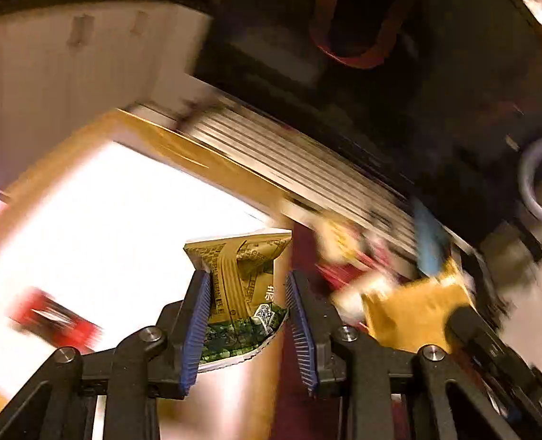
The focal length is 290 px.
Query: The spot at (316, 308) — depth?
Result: 98 mm.
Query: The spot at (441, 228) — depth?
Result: 543 mm.
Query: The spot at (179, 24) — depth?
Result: 1355 mm.
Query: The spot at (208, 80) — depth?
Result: 444 mm.
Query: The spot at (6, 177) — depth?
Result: 786 mm.
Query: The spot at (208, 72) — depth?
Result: 434 mm.
